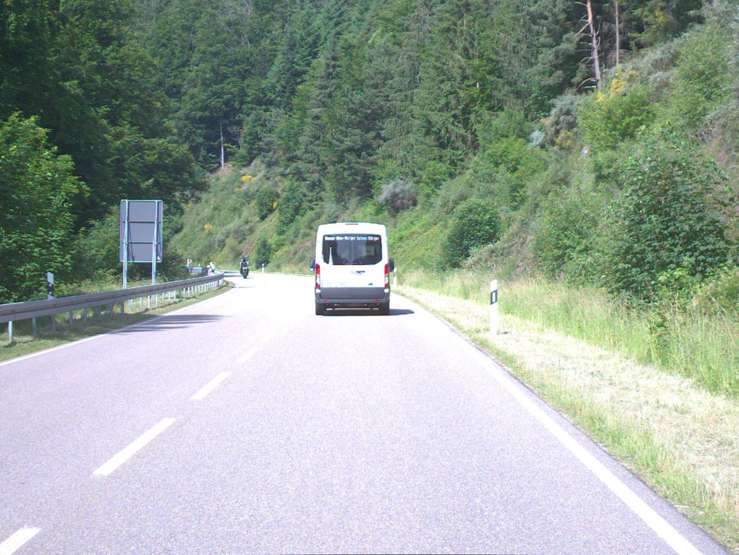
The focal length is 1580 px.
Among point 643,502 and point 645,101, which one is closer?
point 643,502

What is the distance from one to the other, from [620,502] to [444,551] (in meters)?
2.06

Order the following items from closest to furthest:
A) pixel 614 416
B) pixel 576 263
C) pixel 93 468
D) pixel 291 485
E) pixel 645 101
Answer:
pixel 291 485
pixel 93 468
pixel 614 416
pixel 576 263
pixel 645 101

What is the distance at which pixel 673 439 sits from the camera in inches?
504

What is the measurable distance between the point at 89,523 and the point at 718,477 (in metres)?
4.31

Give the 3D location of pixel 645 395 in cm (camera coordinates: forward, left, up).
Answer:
(1731, -303, -128)

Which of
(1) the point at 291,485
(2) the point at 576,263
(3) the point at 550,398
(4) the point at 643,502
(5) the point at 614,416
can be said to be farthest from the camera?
(2) the point at 576,263

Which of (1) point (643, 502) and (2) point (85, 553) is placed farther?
(1) point (643, 502)

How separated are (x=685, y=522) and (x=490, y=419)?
19.1 ft

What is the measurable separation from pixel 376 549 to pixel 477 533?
704mm

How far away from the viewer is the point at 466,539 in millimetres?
8640

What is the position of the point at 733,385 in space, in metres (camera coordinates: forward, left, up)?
(17.52, -4.04, -1.18)

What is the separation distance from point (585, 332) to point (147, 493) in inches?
791

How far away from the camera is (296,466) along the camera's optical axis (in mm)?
11530

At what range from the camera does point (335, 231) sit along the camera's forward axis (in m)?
41.2

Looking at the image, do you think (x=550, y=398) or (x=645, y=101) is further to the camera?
(x=645, y=101)

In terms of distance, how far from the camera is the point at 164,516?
9414 millimetres

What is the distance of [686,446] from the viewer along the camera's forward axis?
1228cm

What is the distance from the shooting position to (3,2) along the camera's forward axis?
73.4 m

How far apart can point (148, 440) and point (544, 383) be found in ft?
24.2

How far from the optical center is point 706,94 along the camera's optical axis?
173 feet

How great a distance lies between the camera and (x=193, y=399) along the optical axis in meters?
16.9

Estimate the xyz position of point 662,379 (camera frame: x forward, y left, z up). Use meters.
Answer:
(19.48, -3.61, -1.24)
